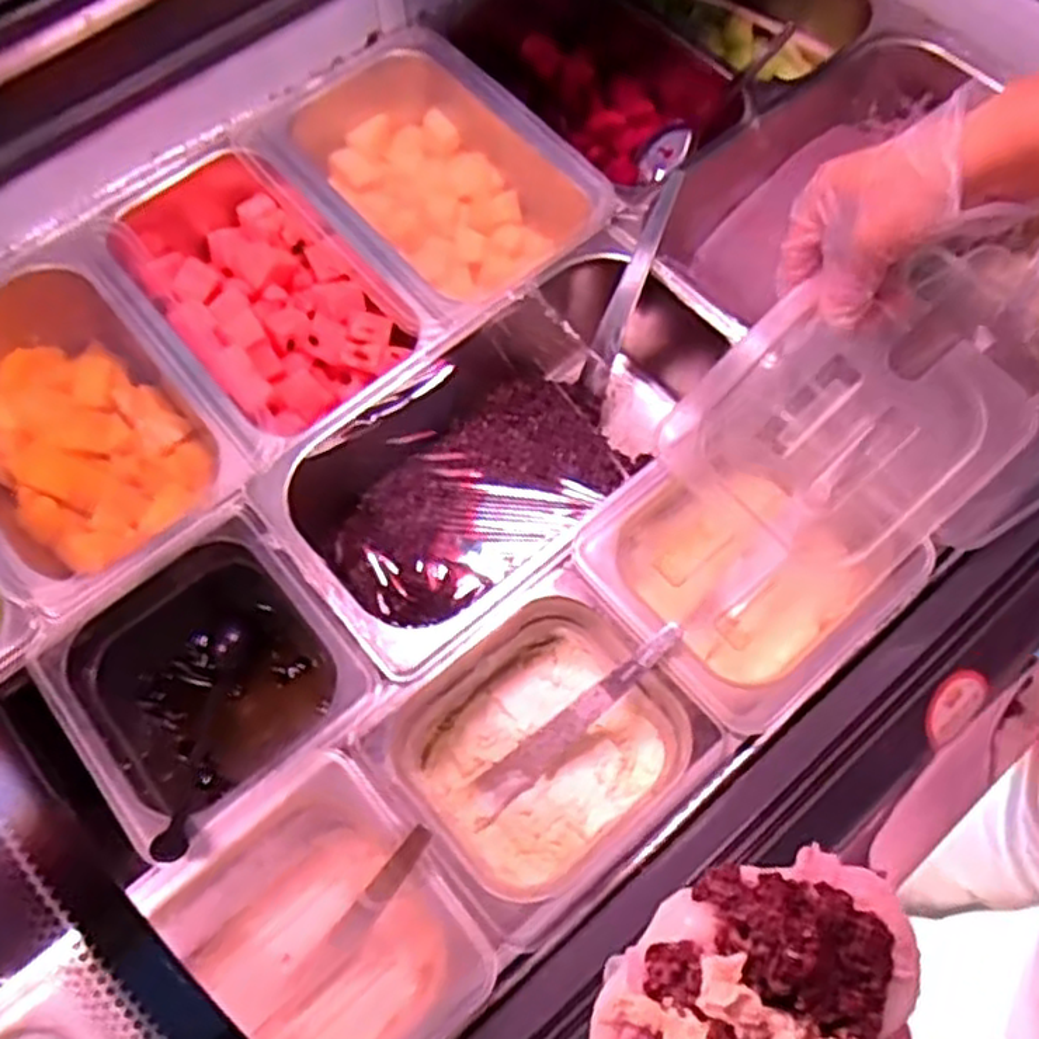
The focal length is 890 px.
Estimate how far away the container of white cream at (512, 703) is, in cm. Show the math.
Endpoints: (445, 877), (666, 673)
Actual size ≈ 18.4 cm
Size in the image = √((666 − 445)² + (877 − 673)²) = 301 px
Distance from the camera = focal length × actual size / size in the image = 890 × 18.4 / 301 = 54.4 cm
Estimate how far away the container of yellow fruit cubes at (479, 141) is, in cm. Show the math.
Endpoints: (349, 68), (534, 271)
Actual size ≈ 22.1 cm
Size in the image = √((534 − 349)² + (271 − 68)²) = 275 px
Distance from the camera = focal length × actual size / size in the image = 890 × 22.1 / 275 = 71.5 cm
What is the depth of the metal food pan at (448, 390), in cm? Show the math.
Endpoints: (316, 592), (690, 289)
Actual size ≈ 34.0 cm
Size in the image = √((690 − 316)² + (592 − 289)²) = 481 px
Distance from the camera = focal length × actual size / size in the image = 890 × 34.0 / 481 = 62.9 cm
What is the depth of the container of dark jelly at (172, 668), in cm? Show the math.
Endpoints: (83, 763), (315, 598)
Actual size ≈ 18.4 cm
Size in the image = √((315 − 83)² + (763 − 598)²) = 285 px
Distance from the camera = focal length × actual size / size in the image = 890 × 18.4 / 285 = 57.5 cm
